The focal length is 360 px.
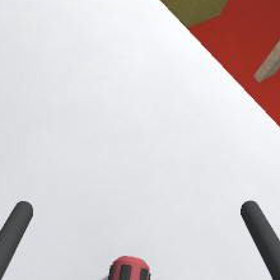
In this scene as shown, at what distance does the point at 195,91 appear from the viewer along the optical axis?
0.939ft

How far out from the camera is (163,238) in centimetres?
22.7

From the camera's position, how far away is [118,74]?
27.8 centimetres

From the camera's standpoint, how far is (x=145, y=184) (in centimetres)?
24.0

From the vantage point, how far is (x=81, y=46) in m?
0.28

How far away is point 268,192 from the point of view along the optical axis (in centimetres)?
25.6
